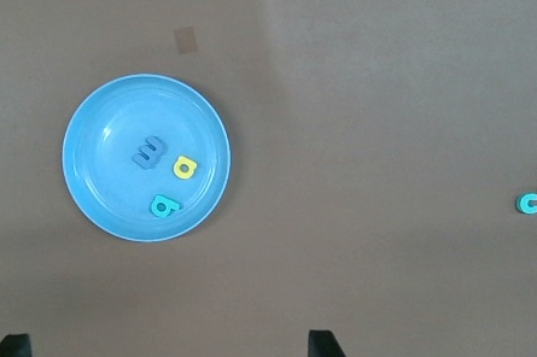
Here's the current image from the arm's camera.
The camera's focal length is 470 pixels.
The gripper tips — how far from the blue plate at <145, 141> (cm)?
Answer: Looks like 41.3 centimetres.
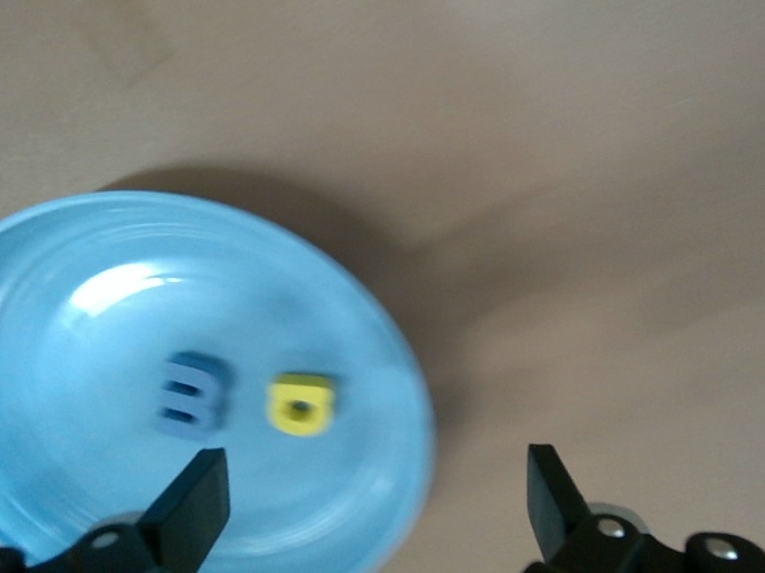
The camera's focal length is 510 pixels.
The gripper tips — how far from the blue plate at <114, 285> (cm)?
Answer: Looks like 12.2 centimetres.
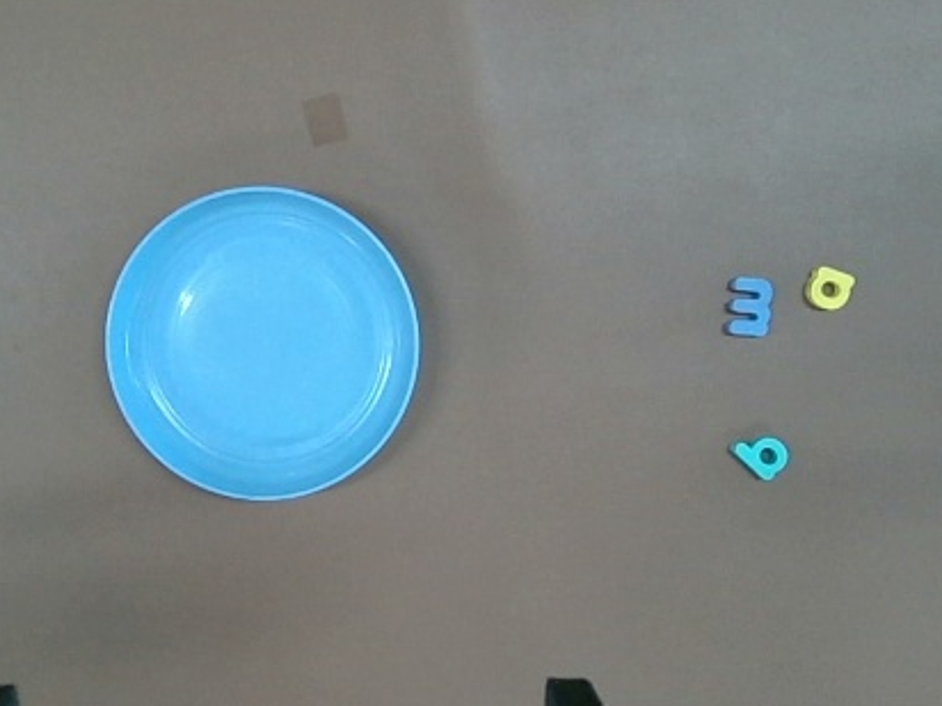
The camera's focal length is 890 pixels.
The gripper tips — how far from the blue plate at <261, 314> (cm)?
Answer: Looks like 41.9 centimetres.
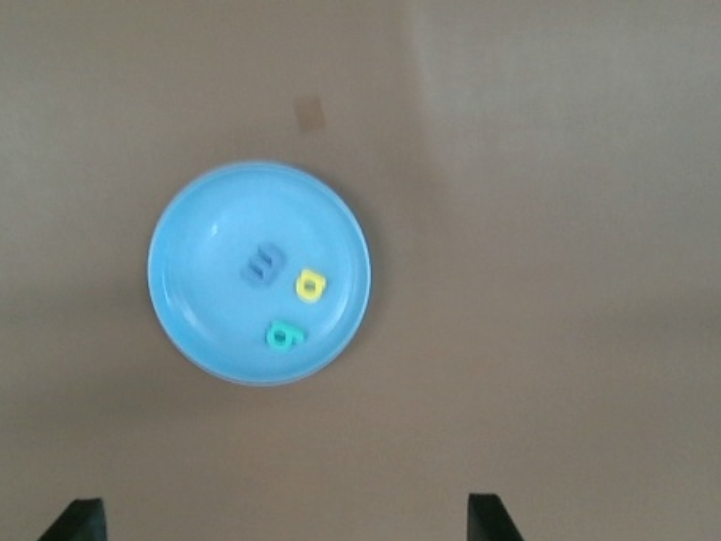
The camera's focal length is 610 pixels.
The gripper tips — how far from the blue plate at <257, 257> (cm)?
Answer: Looks like 40.2 centimetres.
